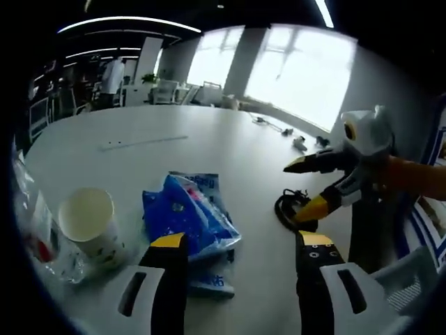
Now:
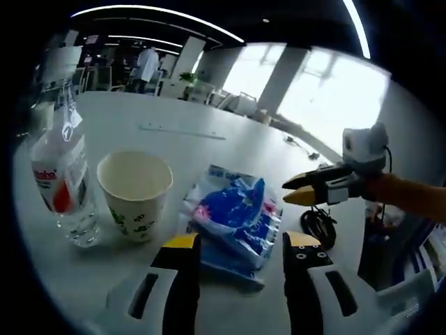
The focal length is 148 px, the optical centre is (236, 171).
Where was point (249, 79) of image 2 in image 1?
[211, 68]
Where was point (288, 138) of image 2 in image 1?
[258, 119]
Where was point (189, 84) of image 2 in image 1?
[152, 86]
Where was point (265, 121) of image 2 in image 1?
[234, 106]
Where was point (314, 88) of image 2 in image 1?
[279, 64]
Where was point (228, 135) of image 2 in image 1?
[191, 132]
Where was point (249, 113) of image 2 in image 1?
[216, 101]
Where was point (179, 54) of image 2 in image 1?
[138, 57]
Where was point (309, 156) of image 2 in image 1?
[283, 133]
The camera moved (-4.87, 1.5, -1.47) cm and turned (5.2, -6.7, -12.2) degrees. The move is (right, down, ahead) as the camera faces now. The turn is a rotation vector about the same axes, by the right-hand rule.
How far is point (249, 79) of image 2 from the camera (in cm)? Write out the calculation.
Match in image 1: (211, 68)
Lens distortion: too large to triangulate
Estimated depth ≈ 325.9 cm
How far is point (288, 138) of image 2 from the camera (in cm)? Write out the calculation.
Match in image 1: (258, 119)
Lens distortion: small
With the camera's turn undone = (258, 119) rotated by (-5.2, 6.7, 12.2) degrees = (284, 140)
Shift in x = 284 − 288 = -4 px, too small to triangulate
Estimated depth ≈ 120.6 cm
